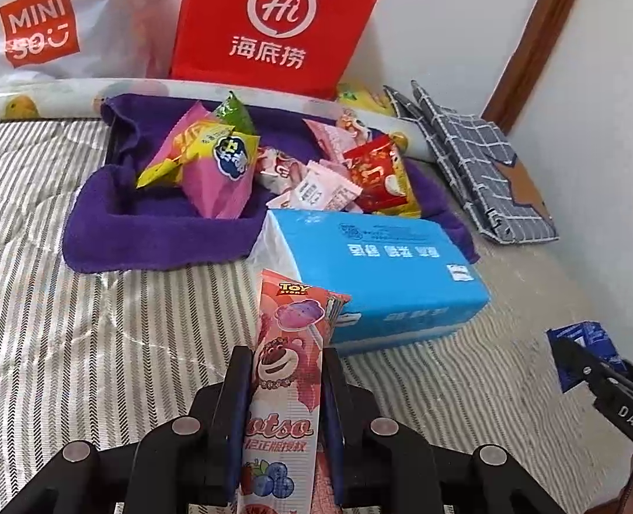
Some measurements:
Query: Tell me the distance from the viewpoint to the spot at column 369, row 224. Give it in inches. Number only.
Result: 9.5
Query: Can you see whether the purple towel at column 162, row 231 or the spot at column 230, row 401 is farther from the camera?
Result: purple towel at column 162, row 231
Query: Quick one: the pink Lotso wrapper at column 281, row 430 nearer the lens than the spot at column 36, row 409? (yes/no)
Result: Yes
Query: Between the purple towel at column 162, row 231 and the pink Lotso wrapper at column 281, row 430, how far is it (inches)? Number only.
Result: 6.2
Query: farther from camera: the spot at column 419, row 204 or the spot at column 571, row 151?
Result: spot at column 571, row 151
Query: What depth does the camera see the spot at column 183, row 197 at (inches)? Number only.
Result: 10.9
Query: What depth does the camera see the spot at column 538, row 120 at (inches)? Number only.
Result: 25.5
